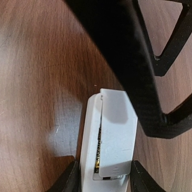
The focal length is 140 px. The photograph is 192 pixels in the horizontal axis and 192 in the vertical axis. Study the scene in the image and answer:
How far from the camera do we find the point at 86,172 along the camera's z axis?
0.260 ft

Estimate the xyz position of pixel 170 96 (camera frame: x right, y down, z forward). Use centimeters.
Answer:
(8.5, 0.0, 13.8)

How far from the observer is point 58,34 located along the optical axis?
10.7 cm

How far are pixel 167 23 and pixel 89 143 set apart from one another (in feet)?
0.619

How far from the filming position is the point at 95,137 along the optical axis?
84 millimetres

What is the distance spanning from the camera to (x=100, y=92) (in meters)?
0.089

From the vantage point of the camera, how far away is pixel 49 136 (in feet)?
0.310

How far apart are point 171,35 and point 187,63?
0.361 ft

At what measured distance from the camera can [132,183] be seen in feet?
0.275

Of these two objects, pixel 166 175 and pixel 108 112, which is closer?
pixel 108 112

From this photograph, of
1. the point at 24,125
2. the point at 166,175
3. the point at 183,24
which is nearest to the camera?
the point at 183,24

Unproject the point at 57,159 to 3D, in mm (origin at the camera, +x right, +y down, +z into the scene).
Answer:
(-30, 48, 94)

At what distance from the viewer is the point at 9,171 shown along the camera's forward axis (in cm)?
7.9

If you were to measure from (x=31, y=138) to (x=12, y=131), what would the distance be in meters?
0.016

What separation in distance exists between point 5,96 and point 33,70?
0.098 ft

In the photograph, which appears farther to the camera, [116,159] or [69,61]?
[69,61]

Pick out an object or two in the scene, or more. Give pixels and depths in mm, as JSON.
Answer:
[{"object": "small white rectangular cover plate", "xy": [118, 132], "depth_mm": 88}, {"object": "remote control", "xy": [89, 132], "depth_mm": 86}, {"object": "orange-and-gold battery", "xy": [98, 150], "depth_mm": 83}]

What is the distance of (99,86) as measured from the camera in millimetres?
112
